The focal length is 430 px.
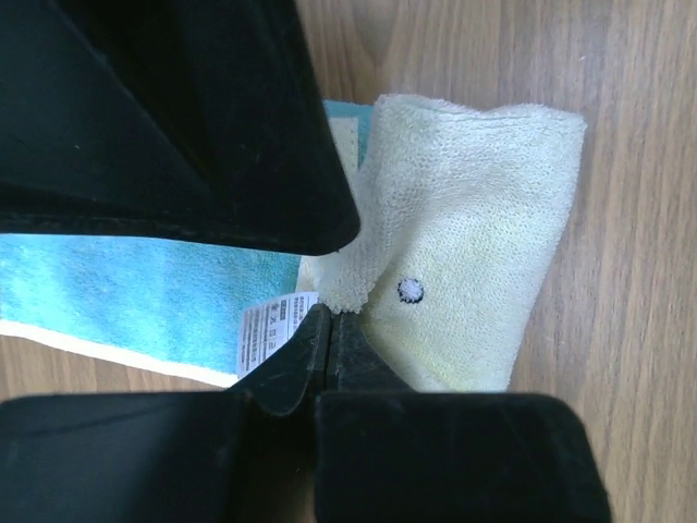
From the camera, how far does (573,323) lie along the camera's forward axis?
16.0 cm

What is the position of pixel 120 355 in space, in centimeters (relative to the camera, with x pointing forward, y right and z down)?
(20.1, -11.0, 4.2)

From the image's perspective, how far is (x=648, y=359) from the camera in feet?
0.513

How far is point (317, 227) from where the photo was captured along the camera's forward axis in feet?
0.301

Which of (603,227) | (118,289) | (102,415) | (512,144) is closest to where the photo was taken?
(102,415)

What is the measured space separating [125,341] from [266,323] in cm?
8.1

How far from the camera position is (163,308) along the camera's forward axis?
0.188 m

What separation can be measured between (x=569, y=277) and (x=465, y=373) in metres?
0.055

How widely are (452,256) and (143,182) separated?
3.71 inches

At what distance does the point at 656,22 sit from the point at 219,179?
0.499 feet

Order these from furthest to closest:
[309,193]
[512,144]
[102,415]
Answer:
[512,144] → [309,193] → [102,415]

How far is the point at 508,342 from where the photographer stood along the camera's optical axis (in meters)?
0.140

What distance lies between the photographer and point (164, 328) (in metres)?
0.191

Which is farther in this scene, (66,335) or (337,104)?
(66,335)

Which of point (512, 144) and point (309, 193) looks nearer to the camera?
point (309, 193)

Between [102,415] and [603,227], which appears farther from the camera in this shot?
[603,227]

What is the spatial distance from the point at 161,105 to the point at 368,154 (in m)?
0.082

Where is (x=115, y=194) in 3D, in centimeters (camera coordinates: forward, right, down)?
(6.9, -3.8, -1.2)

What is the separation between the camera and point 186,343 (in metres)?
0.190

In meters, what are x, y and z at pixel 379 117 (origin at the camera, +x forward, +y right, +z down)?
(0.133, 0.009, -0.047)

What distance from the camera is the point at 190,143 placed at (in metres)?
0.068

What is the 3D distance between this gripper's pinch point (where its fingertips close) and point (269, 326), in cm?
2.9

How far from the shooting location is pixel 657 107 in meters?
0.142

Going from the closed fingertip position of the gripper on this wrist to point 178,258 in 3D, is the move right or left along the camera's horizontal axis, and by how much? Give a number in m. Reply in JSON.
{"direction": "left", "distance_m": 0.068}

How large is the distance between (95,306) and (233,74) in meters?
0.172

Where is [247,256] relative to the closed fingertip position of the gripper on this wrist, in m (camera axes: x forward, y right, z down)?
(0.026, -0.037, -0.021)

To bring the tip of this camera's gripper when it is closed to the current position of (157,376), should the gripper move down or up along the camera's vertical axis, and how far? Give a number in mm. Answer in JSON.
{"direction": "down", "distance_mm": 36}
